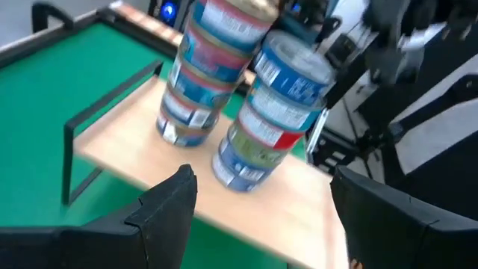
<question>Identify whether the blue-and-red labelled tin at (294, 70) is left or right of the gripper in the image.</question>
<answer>Right.</answer>
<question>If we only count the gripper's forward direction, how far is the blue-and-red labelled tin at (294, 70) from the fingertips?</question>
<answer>About 5.3in.</answer>
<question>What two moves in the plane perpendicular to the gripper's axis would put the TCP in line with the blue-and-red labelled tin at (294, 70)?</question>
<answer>1.5in right, 1.4in up.</answer>
